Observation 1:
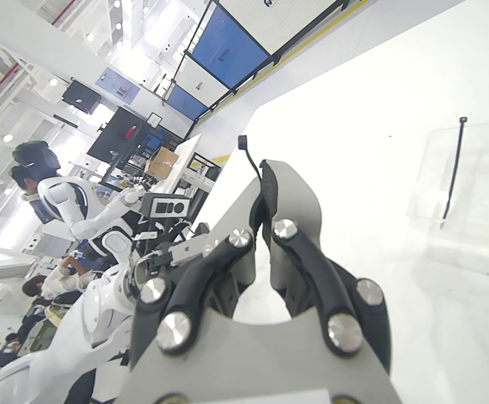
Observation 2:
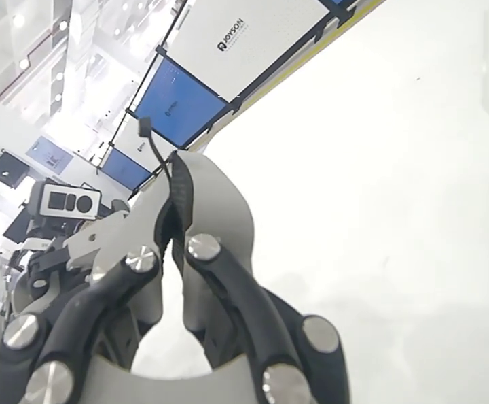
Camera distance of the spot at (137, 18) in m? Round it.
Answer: 6.9 m
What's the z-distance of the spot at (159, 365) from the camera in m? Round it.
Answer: 0.4 m
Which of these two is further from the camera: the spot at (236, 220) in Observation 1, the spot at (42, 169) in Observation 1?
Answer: the spot at (42, 169) in Observation 1
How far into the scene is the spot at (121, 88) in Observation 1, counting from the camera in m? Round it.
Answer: 4.9 m
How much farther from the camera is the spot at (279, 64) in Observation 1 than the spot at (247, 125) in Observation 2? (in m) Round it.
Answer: 2.0 m
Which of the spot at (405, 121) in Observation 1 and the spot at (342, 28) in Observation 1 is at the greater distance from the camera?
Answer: the spot at (342, 28) in Observation 1
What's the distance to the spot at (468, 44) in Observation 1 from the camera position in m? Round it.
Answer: 0.2 m
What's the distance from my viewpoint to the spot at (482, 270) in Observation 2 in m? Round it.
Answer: 0.2 m
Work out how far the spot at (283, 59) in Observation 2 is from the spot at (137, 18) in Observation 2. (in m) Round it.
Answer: 6.1 m
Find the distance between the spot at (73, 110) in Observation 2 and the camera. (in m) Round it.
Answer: 6.5 m
